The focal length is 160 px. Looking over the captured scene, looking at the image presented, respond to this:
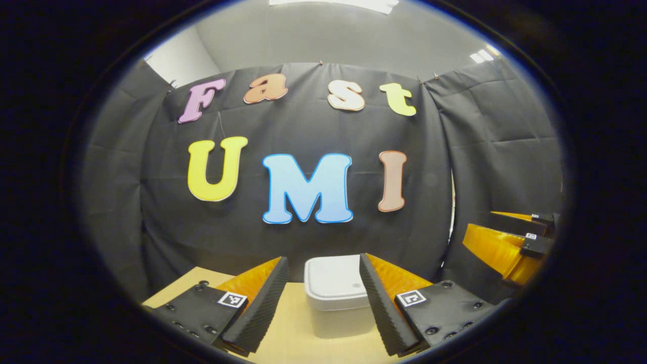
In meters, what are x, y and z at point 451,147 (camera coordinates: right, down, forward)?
(0.674, -0.229, 0.628)

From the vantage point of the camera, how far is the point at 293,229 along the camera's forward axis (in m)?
0.628

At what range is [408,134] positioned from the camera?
0.731 meters

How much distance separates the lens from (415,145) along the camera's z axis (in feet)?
2.388

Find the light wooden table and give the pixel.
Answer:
(297,333)

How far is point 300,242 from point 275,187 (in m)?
0.280

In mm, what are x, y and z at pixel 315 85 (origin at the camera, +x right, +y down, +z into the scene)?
(-43, -619, 718)

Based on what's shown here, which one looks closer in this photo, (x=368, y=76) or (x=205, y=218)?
(x=205, y=218)

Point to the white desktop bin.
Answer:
[334, 293]

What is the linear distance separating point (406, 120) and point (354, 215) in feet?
2.122

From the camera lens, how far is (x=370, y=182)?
2.240 ft

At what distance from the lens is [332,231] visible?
2.109ft

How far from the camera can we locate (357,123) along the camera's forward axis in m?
0.695

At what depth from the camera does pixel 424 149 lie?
0.721 meters

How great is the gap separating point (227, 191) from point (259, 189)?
0.502 ft

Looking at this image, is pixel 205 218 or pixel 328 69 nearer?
pixel 205 218

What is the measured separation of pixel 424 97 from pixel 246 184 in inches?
46.13

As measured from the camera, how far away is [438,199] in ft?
2.188
